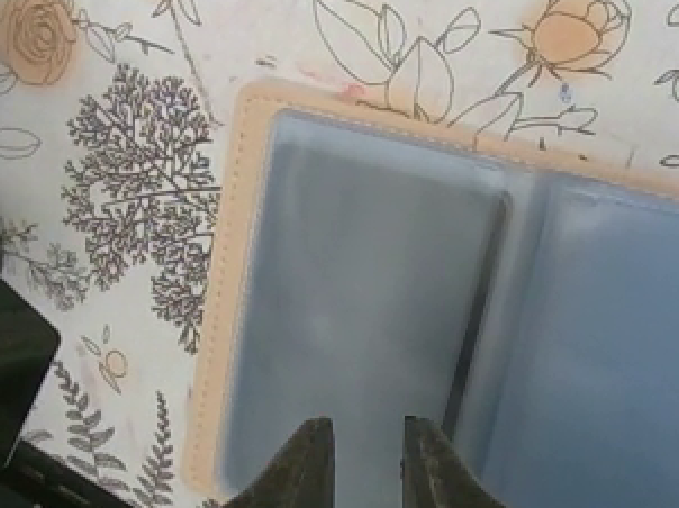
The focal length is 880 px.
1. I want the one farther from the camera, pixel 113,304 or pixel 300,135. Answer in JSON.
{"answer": "pixel 113,304"}
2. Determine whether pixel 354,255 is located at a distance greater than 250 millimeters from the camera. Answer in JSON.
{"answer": false}
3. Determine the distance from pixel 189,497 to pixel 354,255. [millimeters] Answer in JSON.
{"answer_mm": 90}
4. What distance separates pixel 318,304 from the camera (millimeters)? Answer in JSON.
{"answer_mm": 197}
